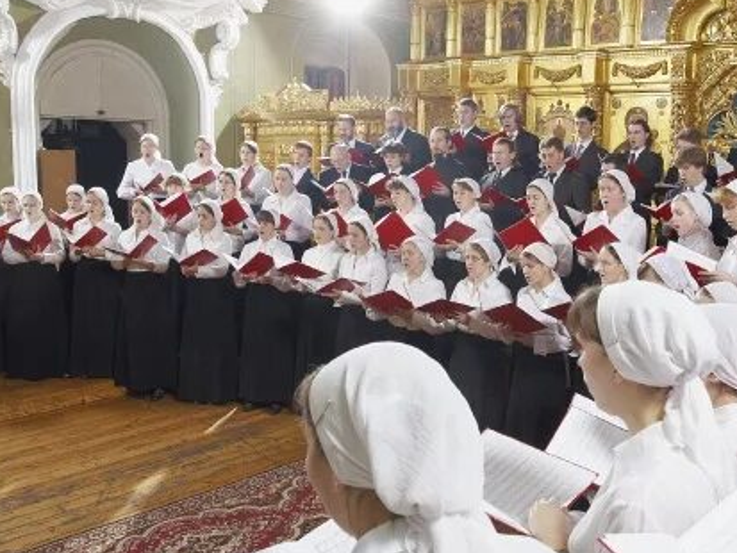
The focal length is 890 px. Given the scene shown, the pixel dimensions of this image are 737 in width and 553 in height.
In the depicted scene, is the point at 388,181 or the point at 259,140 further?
the point at 259,140

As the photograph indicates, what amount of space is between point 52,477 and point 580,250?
13.3 ft

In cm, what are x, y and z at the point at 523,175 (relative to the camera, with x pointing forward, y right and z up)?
(916, 162, 104)

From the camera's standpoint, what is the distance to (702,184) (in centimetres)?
758

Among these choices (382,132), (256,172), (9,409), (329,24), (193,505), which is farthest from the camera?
(329,24)

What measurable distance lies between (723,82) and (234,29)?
292 inches

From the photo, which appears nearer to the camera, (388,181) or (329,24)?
(388,181)

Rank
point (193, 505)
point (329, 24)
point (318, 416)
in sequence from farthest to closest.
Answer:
point (329, 24) > point (193, 505) > point (318, 416)

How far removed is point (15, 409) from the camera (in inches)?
313

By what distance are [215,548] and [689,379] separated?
3.67 m

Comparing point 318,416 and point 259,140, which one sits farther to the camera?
point 259,140

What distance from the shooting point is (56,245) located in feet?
29.0

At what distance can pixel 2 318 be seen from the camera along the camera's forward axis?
881 cm

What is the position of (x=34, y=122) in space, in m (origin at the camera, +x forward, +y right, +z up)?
(12.55, -4.50, 2.09)

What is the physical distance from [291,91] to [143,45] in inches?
101

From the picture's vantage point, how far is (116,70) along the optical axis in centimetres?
1419

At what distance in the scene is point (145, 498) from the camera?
5920 millimetres

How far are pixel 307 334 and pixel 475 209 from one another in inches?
71.9

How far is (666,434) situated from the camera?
2.08 metres

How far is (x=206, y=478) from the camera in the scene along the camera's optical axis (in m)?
6.30

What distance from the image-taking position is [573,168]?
9196 mm

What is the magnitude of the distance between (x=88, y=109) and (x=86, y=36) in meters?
1.07

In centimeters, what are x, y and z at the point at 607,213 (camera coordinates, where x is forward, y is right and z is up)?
(713, 195, 51)
